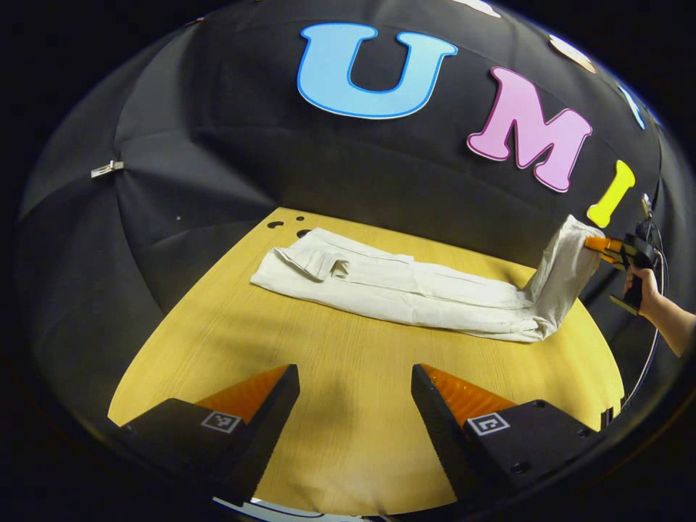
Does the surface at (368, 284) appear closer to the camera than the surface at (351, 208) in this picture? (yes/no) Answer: yes
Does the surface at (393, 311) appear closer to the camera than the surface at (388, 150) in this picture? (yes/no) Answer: yes
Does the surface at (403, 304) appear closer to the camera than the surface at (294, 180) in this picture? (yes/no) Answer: yes
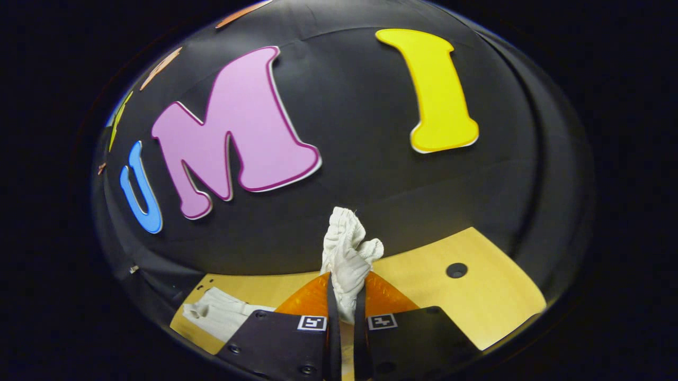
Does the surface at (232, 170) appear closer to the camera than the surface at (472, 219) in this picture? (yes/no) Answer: yes
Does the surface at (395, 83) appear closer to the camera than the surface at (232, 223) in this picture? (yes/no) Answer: yes
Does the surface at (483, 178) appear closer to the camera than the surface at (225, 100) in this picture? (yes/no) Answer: no
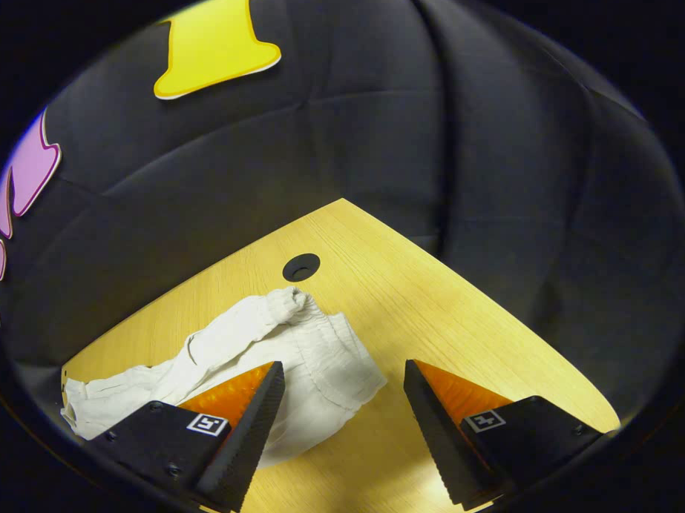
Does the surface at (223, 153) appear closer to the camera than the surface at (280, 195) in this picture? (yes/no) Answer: yes
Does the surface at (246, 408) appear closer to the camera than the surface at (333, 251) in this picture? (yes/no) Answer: yes
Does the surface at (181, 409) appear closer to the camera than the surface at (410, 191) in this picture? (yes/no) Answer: yes
